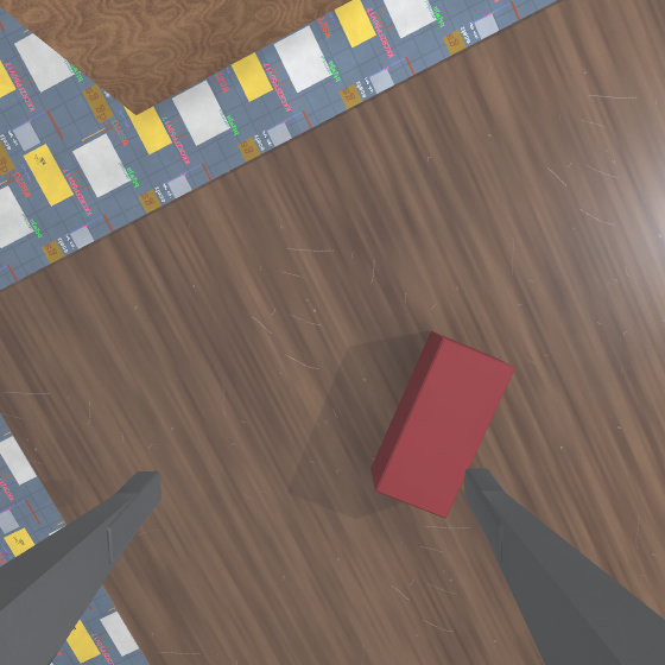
[request] Point (x=221, y=608) is how far from the camera? A rough figure will do. Write numbers in words.
[reply] two hundred seventy-four millimetres
[request] Which is nearest the camera out of point (x=553, y=78) and point (x=207, y=97)?
[reply] point (x=553, y=78)
[request] Tell me the distance between the camera and the block at (x=439, y=424). A rough figure will do. Write numbers in words.
[reply] two hundred thirty-two millimetres
[request] depth check: point (x=55, y=113) vs point (x=518, y=93), which is farther
[reply] point (x=55, y=113)
